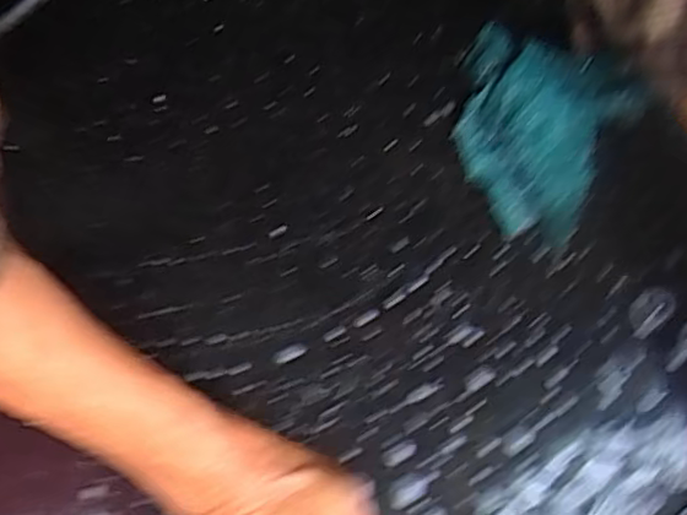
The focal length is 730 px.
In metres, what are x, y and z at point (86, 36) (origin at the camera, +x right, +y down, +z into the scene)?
(-0.171, -0.147, 0.482)

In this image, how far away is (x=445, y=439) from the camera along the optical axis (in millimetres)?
419

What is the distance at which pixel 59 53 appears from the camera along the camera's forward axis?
1.569ft

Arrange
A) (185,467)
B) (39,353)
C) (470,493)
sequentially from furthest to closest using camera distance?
(470,493) > (185,467) > (39,353)

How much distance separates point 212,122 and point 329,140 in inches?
2.99

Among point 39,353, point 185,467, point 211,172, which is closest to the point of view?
point 39,353

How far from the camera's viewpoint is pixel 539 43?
45.7 centimetres

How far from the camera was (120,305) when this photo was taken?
44.2 centimetres

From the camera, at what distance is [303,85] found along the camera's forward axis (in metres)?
0.473

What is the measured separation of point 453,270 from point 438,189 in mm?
52

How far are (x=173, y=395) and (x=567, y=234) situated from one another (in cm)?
25.1

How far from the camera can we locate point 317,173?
1.510 ft

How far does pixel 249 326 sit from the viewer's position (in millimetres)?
441

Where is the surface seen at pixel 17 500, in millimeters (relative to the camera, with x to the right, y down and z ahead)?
(-190, 142, 424)

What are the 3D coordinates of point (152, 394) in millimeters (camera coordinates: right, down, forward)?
(-95, 68, 360)

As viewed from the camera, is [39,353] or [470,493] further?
[470,493]

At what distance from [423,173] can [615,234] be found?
0.124m

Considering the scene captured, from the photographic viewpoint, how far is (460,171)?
0.457m

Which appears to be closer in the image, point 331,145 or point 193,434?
point 193,434

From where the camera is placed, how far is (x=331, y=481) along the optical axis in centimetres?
39.1

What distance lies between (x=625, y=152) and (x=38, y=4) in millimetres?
395

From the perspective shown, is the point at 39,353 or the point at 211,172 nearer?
the point at 39,353

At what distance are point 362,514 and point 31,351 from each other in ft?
0.639
